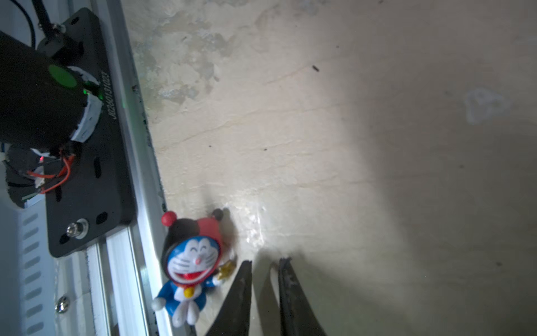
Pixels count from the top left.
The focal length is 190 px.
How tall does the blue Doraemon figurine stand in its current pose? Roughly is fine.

3 cm

